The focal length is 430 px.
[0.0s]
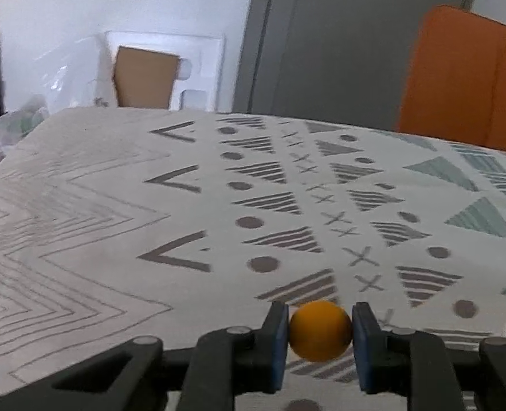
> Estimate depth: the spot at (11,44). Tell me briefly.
Around 1.43 m.
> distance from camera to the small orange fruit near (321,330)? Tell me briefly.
I'd say 0.13 m.
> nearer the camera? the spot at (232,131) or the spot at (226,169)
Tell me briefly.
Should be the spot at (226,169).
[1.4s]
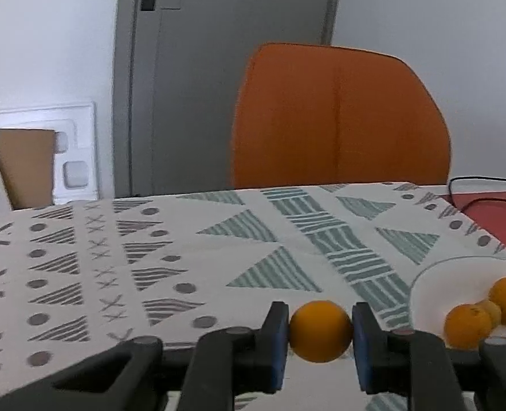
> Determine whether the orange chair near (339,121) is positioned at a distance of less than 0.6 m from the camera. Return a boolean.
false
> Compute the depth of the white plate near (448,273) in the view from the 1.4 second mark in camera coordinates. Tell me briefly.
0.34 m.
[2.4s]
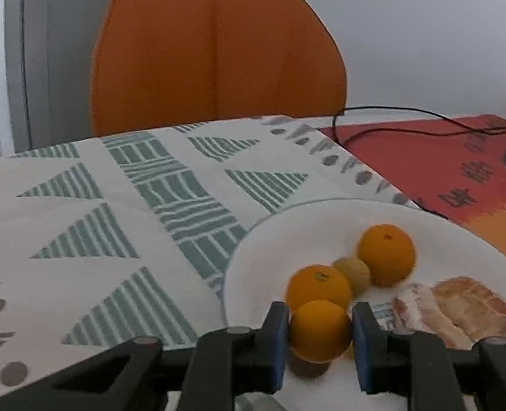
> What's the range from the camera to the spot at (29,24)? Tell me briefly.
It's about 1.27 m away.
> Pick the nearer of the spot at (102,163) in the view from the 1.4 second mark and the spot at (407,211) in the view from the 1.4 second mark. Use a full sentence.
The spot at (407,211) in the view from the 1.4 second mark is nearer the lens.
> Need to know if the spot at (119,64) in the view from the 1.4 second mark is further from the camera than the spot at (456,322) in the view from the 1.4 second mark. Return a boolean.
true
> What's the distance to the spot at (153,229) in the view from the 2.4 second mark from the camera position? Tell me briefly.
It's about 0.31 m away.
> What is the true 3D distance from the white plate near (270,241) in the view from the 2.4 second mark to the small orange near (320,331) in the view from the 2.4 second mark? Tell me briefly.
Estimated: 0.14 m.
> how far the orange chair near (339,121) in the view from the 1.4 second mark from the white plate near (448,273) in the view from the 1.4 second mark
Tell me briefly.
0.53 m or so.
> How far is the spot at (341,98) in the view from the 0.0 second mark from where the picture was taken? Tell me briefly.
Close to 1.68 m.
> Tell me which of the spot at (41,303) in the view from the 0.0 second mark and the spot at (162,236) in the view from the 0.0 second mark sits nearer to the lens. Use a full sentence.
It looks like the spot at (41,303) in the view from the 0.0 second mark is nearer.
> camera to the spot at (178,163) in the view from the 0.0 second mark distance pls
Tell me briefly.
The depth is 0.35 m.
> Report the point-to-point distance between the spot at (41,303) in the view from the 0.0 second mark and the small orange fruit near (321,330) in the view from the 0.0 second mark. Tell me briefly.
Approximately 0.16 m.
